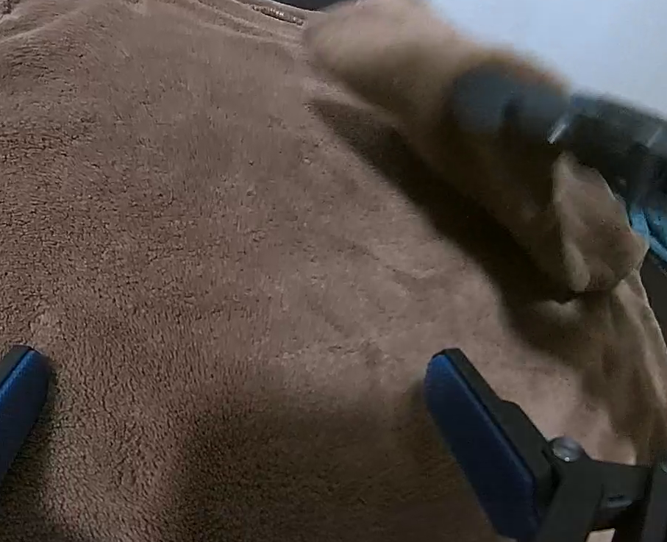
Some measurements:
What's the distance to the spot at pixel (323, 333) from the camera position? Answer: Approx. 15.1 centimeters.
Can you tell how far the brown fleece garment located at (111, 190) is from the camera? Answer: Approx. 13.7 centimeters.
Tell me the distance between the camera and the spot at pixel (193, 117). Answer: Approx. 17.8 centimeters.
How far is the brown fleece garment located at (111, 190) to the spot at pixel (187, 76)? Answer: Approx. 8.5 centimeters.
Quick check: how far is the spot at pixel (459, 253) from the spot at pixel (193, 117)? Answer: Approx. 13.9 centimeters.
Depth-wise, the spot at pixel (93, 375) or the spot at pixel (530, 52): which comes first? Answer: The spot at pixel (93, 375).
